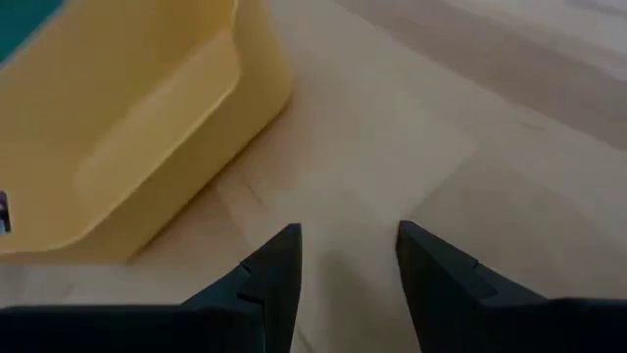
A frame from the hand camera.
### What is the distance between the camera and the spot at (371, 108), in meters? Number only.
0.139

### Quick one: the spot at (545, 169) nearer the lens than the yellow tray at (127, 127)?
yes

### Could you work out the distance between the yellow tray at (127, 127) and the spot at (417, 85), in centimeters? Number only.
16.6

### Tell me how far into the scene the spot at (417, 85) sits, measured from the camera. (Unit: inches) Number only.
5.3

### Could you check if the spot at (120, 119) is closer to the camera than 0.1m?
no

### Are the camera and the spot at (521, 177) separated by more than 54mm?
yes

